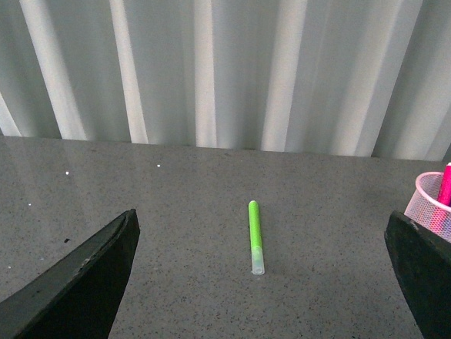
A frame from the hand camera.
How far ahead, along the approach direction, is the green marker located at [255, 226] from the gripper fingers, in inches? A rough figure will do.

11 inches in the pointing direction.

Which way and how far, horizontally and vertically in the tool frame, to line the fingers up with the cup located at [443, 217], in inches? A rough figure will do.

Shift 10 inches to the right and 7 inches down.

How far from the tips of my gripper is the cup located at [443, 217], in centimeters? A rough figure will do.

Approximately 39 centimeters.

